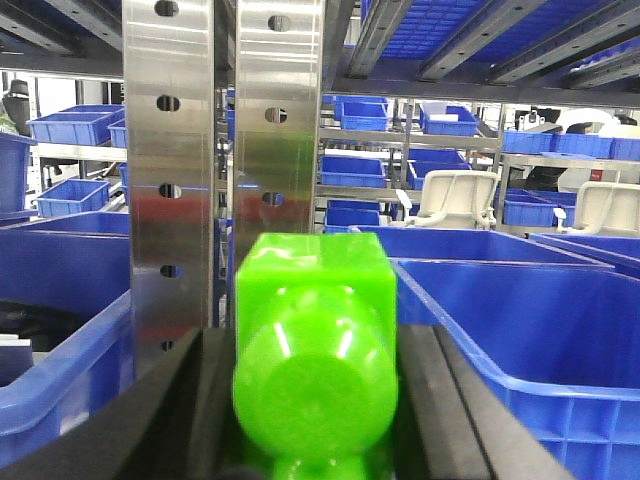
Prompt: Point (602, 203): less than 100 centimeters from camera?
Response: No

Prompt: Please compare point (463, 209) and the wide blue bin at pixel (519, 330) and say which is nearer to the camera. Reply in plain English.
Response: Closer: the wide blue bin at pixel (519, 330)

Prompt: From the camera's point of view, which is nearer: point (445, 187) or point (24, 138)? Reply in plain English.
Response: Looks like point (24, 138).

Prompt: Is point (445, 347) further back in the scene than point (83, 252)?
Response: No

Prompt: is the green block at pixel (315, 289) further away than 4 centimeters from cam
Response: Yes

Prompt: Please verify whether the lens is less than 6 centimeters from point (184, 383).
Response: No

